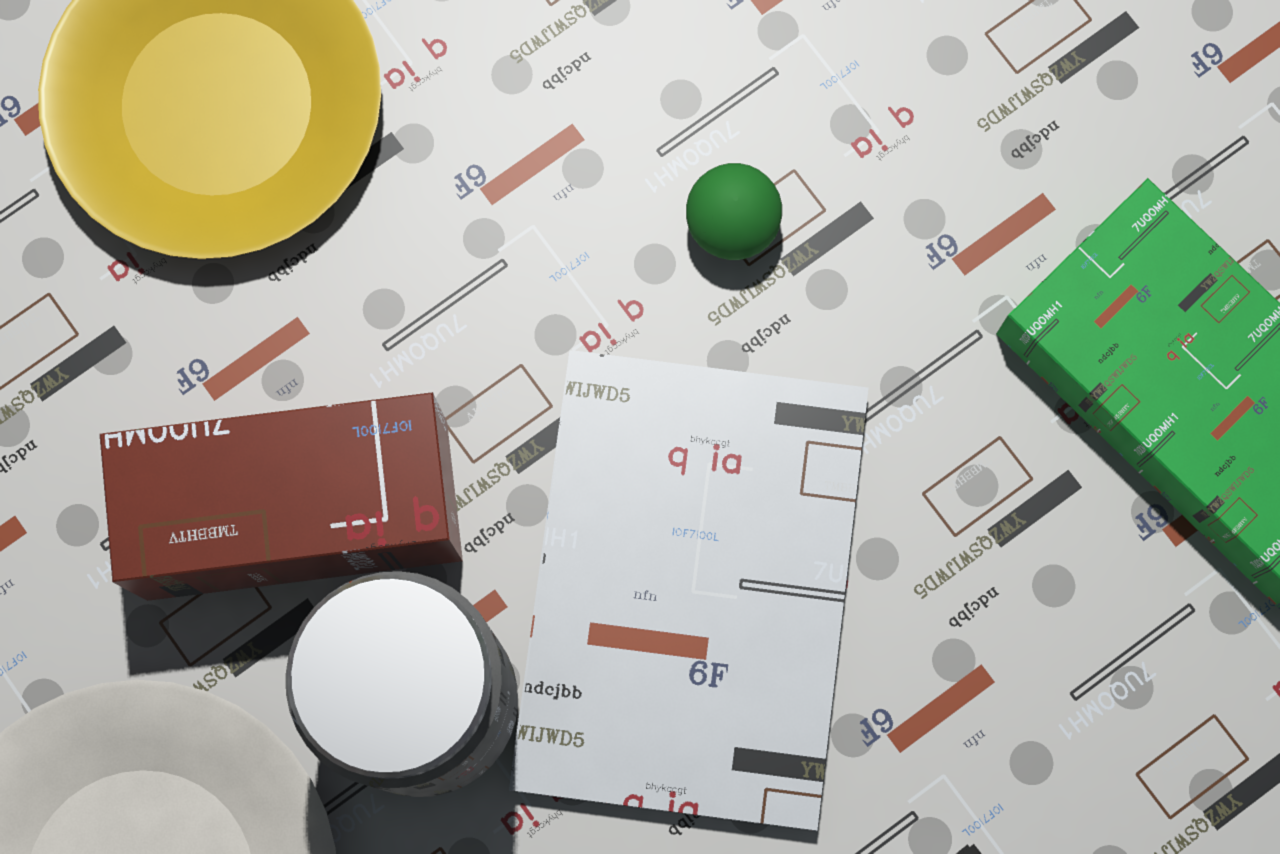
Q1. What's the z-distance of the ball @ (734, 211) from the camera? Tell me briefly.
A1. About 1.06m.

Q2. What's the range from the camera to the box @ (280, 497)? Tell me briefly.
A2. About 1.01m.

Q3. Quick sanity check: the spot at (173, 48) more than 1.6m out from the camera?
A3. no

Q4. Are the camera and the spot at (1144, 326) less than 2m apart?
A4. yes

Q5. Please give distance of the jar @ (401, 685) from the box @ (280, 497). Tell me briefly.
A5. Estimated: 0.12m.

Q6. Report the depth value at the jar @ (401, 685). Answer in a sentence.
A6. I'd say 0.92m.

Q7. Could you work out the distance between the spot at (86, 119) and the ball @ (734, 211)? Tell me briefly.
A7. Roughly 0.30m in a straight line.

